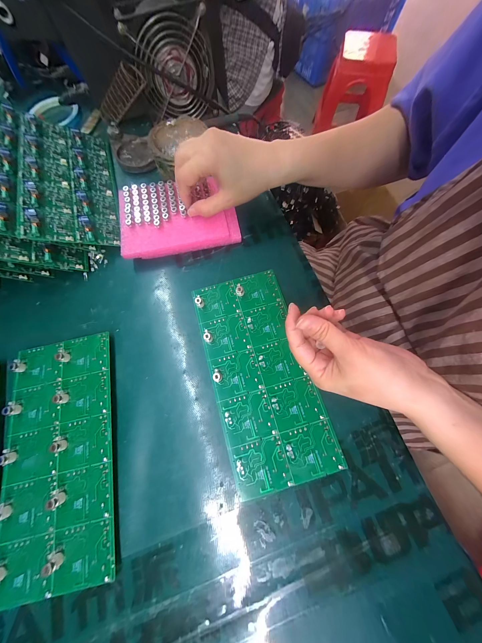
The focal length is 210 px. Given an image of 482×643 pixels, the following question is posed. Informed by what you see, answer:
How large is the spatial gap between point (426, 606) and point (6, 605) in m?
0.352

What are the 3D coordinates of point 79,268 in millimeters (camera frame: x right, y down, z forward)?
(-216, -70, 279)

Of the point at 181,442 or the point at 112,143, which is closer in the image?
the point at 181,442

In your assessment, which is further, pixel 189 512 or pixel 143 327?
pixel 143 327

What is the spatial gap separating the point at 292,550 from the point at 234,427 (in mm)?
113

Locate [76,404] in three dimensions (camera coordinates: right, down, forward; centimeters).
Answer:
(-17.7, 8.9, 22.5)

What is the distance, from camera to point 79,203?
0.950 feet

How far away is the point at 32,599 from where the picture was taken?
6.95 inches

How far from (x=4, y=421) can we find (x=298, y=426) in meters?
0.312

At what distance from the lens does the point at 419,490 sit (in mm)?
199

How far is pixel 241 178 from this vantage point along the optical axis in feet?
0.772

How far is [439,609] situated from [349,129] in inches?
19.29

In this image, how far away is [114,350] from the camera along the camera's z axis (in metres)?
0.252

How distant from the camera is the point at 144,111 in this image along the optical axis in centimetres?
37.1

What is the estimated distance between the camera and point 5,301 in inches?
11.46

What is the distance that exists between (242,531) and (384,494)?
0.138m

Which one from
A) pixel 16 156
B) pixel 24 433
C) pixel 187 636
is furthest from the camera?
pixel 16 156

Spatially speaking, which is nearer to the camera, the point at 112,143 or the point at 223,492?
the point at 223,492

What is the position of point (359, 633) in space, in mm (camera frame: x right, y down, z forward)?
(97, 254, 170)

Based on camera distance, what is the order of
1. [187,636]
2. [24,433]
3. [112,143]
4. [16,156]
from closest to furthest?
1. [187,636]
2. [24,433]
3. [16,156]
4. [112,143]

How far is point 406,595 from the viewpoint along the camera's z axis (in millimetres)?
175

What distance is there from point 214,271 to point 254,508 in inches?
10.45

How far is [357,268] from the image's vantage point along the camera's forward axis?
31.1cm
